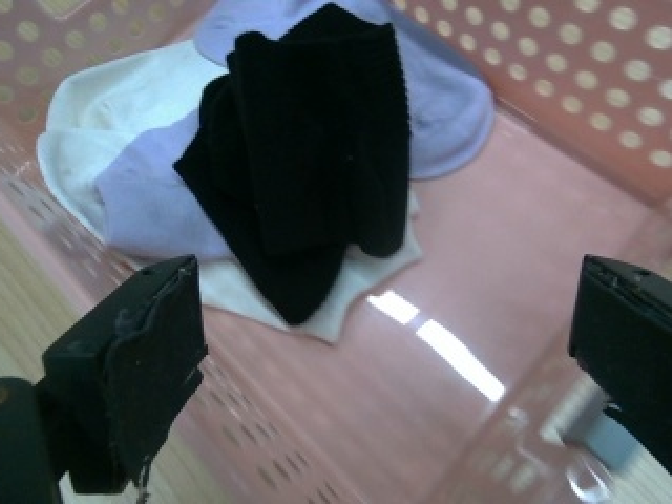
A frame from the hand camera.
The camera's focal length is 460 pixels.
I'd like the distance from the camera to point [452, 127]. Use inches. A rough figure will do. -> 9
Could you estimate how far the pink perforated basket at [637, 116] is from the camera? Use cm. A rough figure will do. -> 19
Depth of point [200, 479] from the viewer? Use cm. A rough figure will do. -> 19
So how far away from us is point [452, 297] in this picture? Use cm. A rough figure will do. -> 20
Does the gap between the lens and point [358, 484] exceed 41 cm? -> nope
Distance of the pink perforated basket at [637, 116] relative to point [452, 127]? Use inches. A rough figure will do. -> 3
